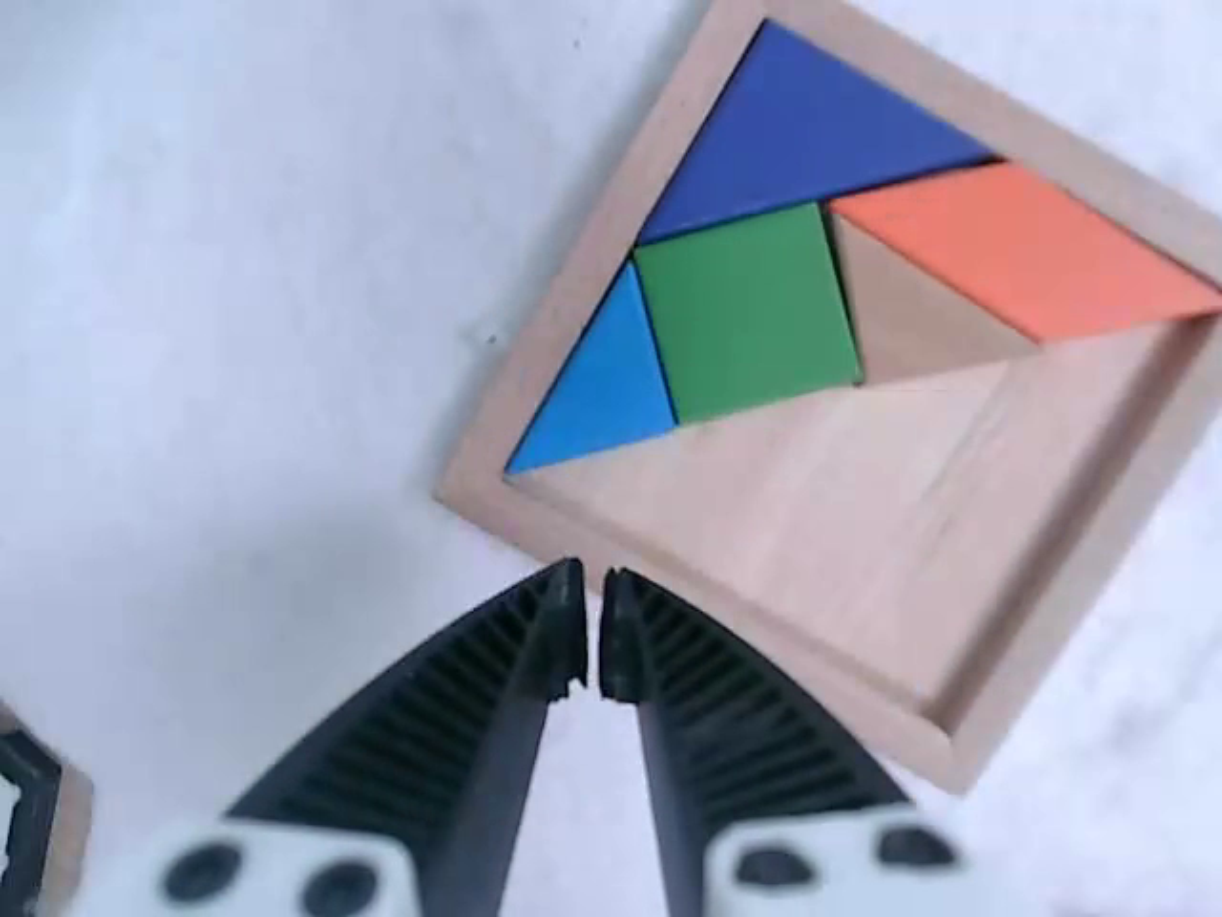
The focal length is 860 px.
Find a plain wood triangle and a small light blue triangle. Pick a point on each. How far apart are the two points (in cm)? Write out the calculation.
Plain wood triangle: at (921, 321), depth ≈ 17.4 cm
Small light blue triangle: at (608, 383), depth ≈ 17.9 cm
Difference in the image plane ≈ 6.4 cm
Depth difference = 17.9 − 17.4 = 0.5 cm
Distance = √(difference in the image plane² + depth difference²) = √(6.4² + 0.5²) = 6.4 cm
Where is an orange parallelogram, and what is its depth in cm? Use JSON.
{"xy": [1022, 247], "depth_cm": 17.0}
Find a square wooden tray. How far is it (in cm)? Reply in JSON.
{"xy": [1070, 554], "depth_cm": 18.1}
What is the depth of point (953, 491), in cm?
18.1
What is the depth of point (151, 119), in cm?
18.6
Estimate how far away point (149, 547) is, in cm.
19.0
